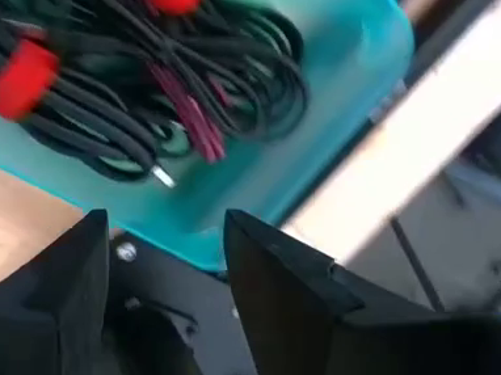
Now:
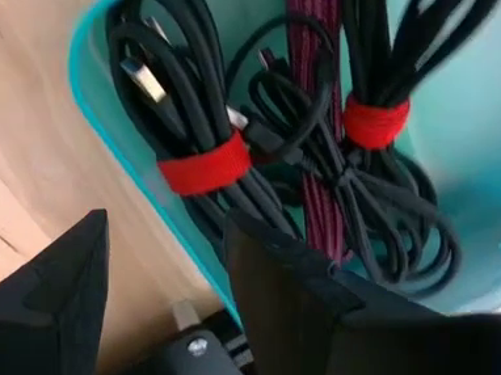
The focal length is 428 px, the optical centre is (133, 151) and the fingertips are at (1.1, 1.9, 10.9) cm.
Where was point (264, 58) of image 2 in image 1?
out of view
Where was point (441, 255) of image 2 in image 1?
[292, 90]
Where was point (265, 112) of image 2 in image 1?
[62, 16]
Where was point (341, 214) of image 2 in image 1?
[188, 91]
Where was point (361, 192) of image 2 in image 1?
[195, 58]
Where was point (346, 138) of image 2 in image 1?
[156, 8]
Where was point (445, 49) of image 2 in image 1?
out of view
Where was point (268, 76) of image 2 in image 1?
out of view
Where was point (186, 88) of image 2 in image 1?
out of view
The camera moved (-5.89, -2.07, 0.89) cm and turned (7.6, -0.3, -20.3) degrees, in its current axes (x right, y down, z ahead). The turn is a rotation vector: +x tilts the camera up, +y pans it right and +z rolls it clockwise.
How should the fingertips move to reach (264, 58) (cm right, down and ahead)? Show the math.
In image 1: out of view, so can't triangulate
Estimated depth: about 15.7 cm
Right of the camera = (x - centre x) * depth / focal length = (264 - 133) * 15.7 / 428 = 4.8 cm
Down from the camera = (y - centre y) * depth / focal length = (58 - 151) * 15.7 / 428 = -3.4 cm
Offset = (right, down, depth) - fingertips = (4.8, -3.4, 15.7) - (1.1, 1.9, 10.9) = (3.7, -5.3, 4.8) cm
Between the fingers? no
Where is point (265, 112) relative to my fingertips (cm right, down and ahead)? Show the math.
In image 1: (62, 16)
Lens distortion: small
Corrected for the turn = (62, 16) rotated by (-7.6, 0.3, 20.3) degrees = (106, 60)
Shift in x = 106 - 265 = -159 px
Pixels from centre = 106 - 133 = -27 px
Depth = (focal length * move right - pixels from centre * move ahead) / shift = (428 * (-5.89) - (-27) * 0.89) / (-159) = (-2520.92 - (-24.03)) / (-159) = -2496.89 / (-159) = 15.7 cm
Right of the camera = (x - centre x) * depth / focal length = (265 - 133) * 15.7 / 428 = 4.8 cm
Down from the camera = (y - centre y) * depth / focal length = (112 - 151) * 15.7 / 428 = -1.4 cm
Offset = (right, down, depth) - fingertips = (4.8, -1.4, 15.7) - (1.1, 1.9, 10.9) = (3.7, -3.3, 4.8) cm
Between the fingers? no
